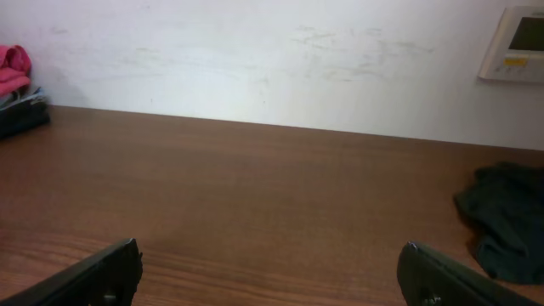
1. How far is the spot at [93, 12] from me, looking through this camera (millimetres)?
It's roughly 572 millimetres from the lens.
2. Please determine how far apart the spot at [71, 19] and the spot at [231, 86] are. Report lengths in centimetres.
Roughly 36.9 centimetres in a straight line.
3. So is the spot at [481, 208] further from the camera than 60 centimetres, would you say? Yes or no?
No
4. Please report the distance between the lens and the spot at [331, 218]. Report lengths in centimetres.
Close to 36.1 centimetres.
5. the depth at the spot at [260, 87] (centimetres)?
About 59.4 centimetres from the camera.
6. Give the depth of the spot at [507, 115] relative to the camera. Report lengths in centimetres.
Close to 55.2 centimetres.
